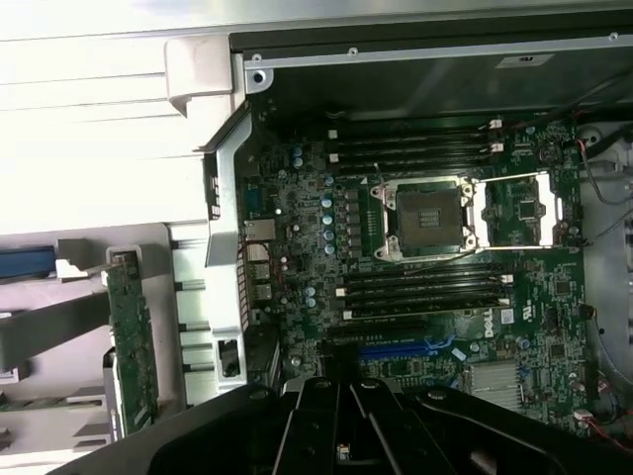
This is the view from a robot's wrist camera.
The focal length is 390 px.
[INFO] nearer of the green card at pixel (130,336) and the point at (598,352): The green card at pixel (130,336)
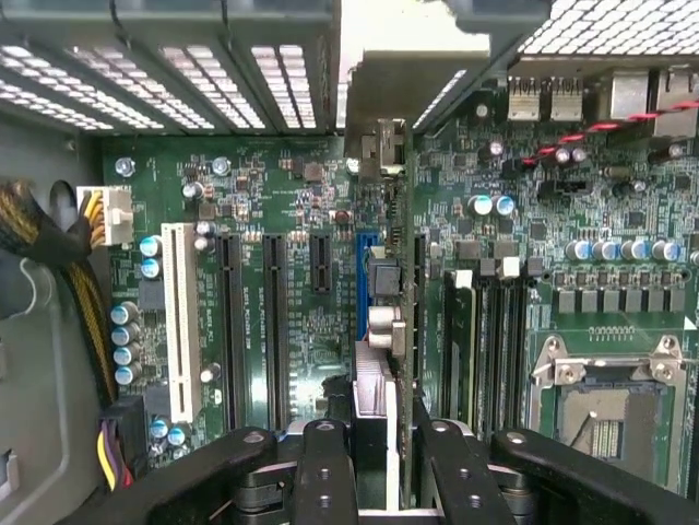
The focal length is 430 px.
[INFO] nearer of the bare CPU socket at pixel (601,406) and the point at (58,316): The point at (58,316)
